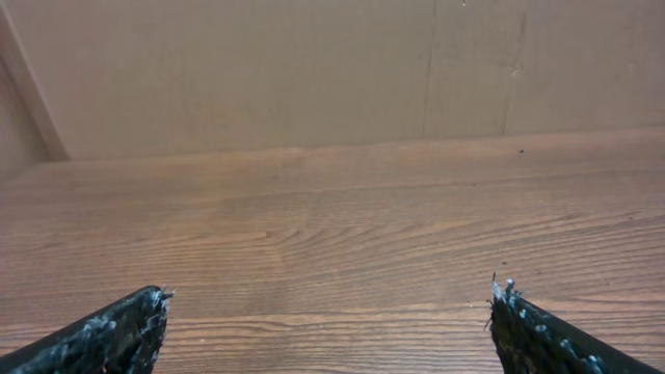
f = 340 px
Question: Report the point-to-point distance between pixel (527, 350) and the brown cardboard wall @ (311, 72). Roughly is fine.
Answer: 54 centimeters

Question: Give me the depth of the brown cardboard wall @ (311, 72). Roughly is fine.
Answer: 56 centimeters

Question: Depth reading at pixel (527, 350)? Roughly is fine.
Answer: 8 centimeters

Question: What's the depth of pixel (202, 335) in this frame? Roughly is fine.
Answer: 29 centimeters

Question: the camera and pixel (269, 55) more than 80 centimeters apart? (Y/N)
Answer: N

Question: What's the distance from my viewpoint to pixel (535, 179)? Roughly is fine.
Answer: 47 centimeters

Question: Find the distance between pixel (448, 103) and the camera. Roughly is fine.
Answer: 59 centimeters

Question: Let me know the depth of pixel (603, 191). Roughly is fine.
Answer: 44 centimeters

